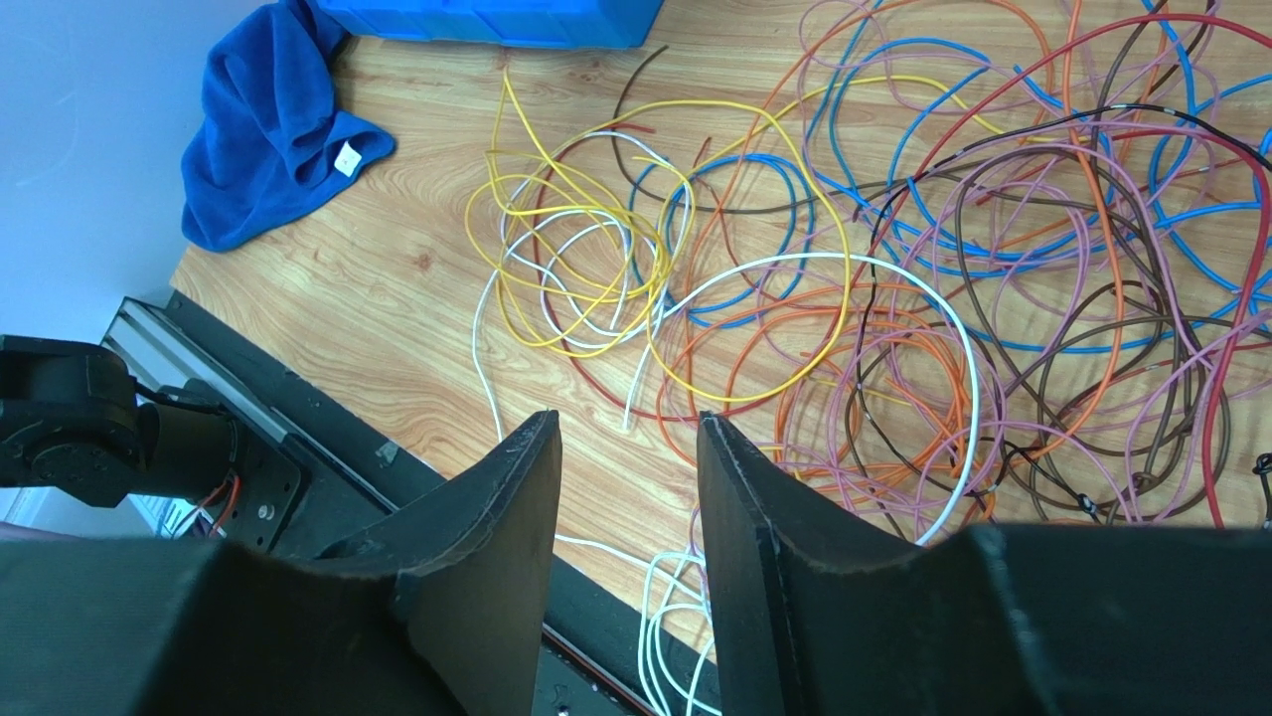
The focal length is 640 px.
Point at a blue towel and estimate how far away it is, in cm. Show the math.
Position in the image: (262, 157)
Opposite edges: (221, 40), (303, 215)
Span in the image = √((303 − 221)² + (215 − 40)²) = 193 px
Physical span ≈ 16.7 cm
Distance from the camera = focal length × physical span ÷ span in the image = 640 × 16.7 ÷ 193 = 55.4 cm
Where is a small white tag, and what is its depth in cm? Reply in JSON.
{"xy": [346, 160], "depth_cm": 51.3}
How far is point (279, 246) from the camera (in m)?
0.55
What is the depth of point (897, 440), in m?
0.27
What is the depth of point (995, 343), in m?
0.24
